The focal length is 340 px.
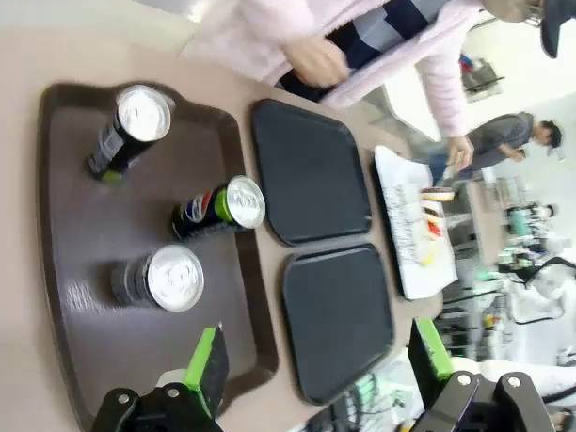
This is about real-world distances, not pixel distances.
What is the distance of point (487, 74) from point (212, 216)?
14.342 ft

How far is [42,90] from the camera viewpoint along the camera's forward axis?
303 millimetres

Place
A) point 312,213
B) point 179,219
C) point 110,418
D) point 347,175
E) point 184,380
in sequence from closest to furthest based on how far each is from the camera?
point 110,418 < point 184,380 < point 179,219 < point 312,213 < point 347,175

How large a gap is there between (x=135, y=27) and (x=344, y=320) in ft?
2.32

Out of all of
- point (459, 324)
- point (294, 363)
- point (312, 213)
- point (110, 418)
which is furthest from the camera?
point (459, 324)

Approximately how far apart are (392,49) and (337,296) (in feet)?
1.68

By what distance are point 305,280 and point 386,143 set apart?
1.865ft

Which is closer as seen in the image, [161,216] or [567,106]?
[161,216]

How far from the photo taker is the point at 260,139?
0.56 meters

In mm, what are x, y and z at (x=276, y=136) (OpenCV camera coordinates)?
(-21, -139, 589)

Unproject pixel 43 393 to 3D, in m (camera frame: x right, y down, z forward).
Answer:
(-0.246, 0.176, 0.244)

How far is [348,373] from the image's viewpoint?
59.1cm

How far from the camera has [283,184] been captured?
1.885ft

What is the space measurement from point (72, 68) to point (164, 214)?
0.22 metres

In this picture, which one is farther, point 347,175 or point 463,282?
point 463,282

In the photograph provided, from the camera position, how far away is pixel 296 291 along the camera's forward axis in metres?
0.54

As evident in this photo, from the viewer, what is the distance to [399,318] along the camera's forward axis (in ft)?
2.60

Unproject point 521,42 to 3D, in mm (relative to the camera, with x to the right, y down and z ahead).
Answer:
(2826, -2126, 3062)

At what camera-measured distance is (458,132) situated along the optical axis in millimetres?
822

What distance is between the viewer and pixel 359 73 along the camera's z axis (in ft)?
2.23

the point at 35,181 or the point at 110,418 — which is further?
the point at 35,181

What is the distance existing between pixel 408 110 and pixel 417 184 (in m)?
0.64

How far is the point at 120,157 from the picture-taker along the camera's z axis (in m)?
0.29
